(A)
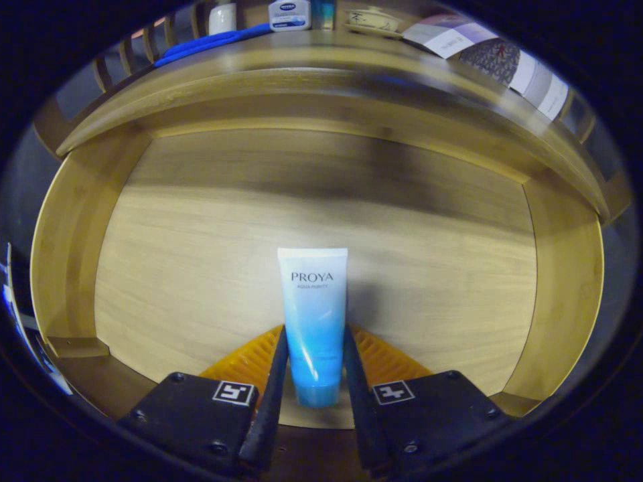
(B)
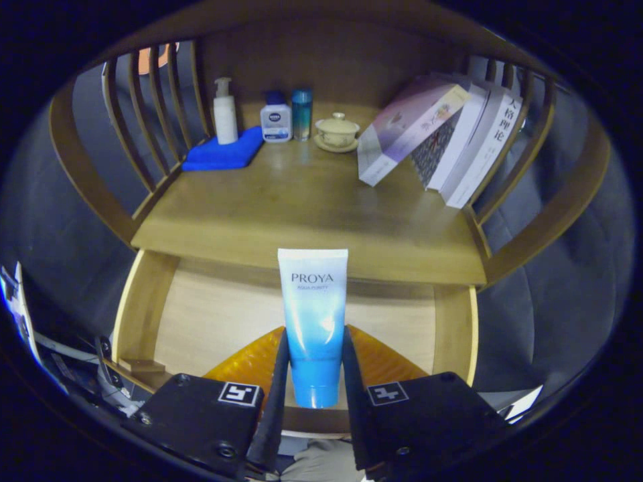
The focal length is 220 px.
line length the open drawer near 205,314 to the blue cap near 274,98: 47.5 cm
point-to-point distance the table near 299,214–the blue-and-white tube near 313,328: 19.7 cm
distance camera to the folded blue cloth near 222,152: 34.9 cm
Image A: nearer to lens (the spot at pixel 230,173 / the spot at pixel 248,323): The spot at pixel 248,323
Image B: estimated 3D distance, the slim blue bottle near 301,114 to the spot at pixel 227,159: 18.0 cm
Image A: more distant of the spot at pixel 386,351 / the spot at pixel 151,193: The spot at pixel 151,193
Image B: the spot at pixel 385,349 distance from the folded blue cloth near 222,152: 42.6 cm
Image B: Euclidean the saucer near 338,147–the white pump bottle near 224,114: 25.6 cm
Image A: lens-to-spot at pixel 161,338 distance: 12.5 cm
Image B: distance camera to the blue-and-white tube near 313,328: 12.4 cm
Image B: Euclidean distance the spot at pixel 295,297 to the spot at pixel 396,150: 24.7 cm
